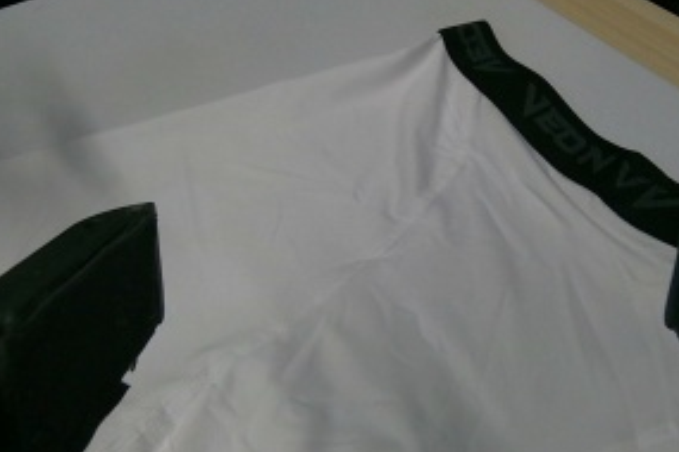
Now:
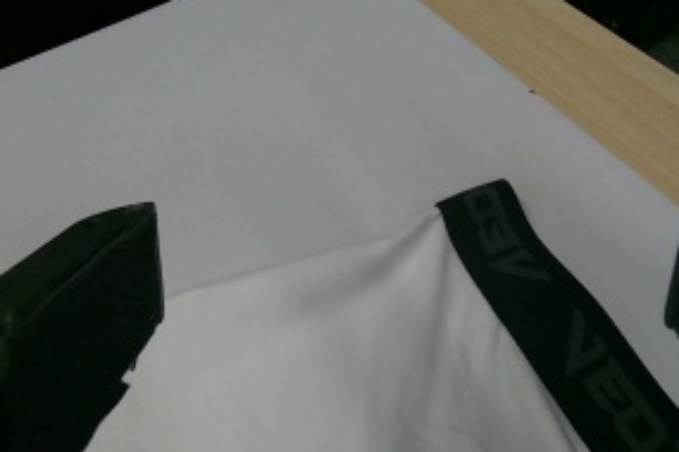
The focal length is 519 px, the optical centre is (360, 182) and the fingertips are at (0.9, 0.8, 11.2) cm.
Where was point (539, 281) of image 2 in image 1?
[508, 73]
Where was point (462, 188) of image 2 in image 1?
[453, 24]
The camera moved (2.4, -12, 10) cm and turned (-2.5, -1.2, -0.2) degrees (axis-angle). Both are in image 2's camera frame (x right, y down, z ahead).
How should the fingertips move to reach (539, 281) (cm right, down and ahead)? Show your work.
In image 1: (508, 73)
Lens distortion: small
Without the rotation = (508, 73) rotated by (2.5, 1.2, 0.2) degrees = (522, 49)
Parallax in y = 49 − 281 = -232 px
Pixels from centre = 49 − 182 = -133 px
Depth = (focal length × move down − pixels from centre × move ahead) ÷ parallax = (519 × (-12) − (-133) × 10) ÷ (-232) = (-6228 − (-1330)) ÷ (-232) = -4898 ÷ (-232) = 21.1 cm
Right of the camera = (x − centre x) × depth ÷ focal length = (539 − 360) × 21.1 ÷ 519 = 7.3 cm
Down from the camera = (y − centre y) × depth ÷ focal length = (281 − 182) × 21.1 ÷ 519 = 4.0 cm
From the fingertips = (right, down, depth) − fingertips = (7.3, 4.0, 21.1) − (0.9, 0.8, 11.2) = (6.4, 3.2, 9.9) cm
Would the fingertips close on that exact spot? no
